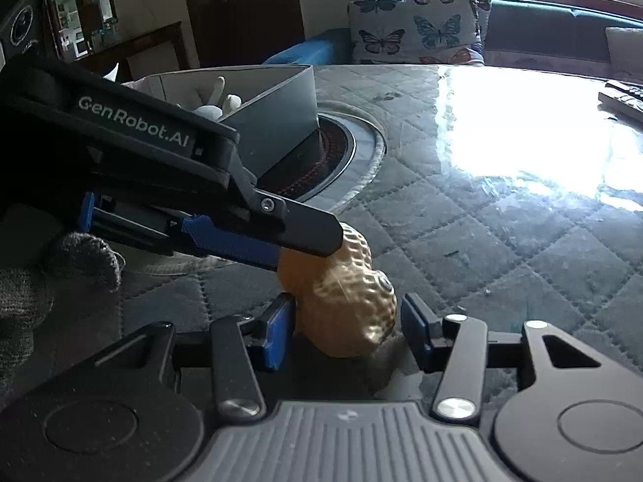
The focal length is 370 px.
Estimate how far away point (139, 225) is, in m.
0.155
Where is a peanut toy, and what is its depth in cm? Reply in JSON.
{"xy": [343, 305], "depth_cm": 12.3}
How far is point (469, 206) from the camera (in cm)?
23.8
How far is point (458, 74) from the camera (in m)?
0.495
